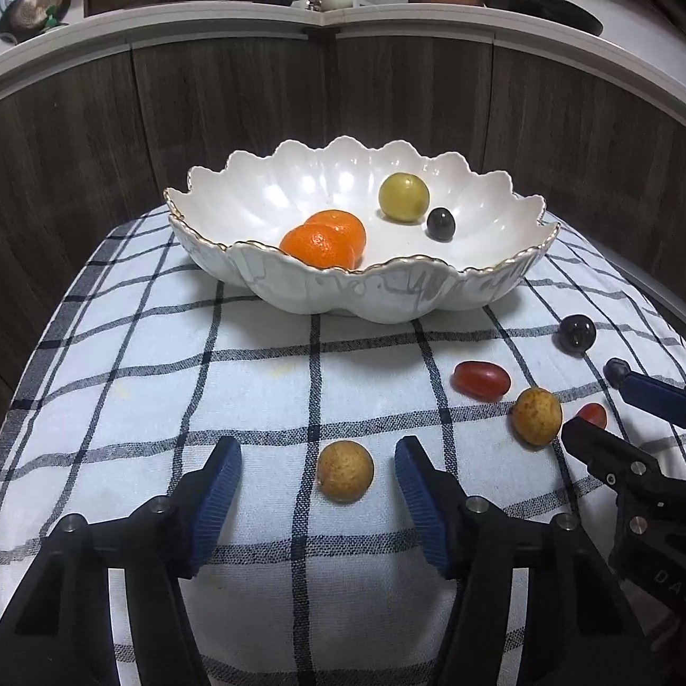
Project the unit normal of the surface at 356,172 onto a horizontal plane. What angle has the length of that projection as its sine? 50°
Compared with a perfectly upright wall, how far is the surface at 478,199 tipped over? 32°
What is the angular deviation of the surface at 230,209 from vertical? 39°
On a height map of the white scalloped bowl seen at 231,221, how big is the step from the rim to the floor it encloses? 59 millimetres
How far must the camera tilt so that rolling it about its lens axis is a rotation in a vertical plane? 44°
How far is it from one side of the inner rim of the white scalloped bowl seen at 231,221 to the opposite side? 271 millimetres
